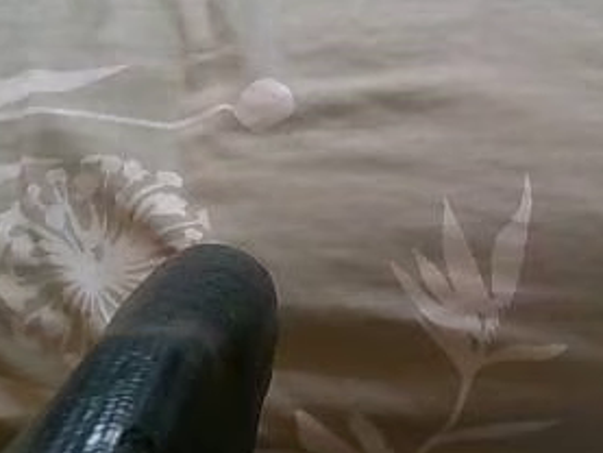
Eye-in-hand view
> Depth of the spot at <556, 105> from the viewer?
288 mm.
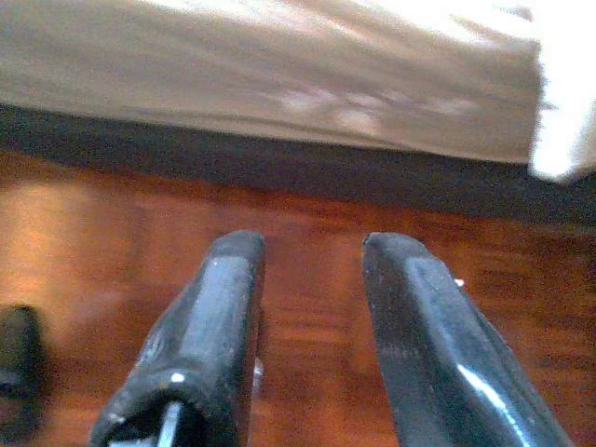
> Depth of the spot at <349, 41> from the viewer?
321 mm.
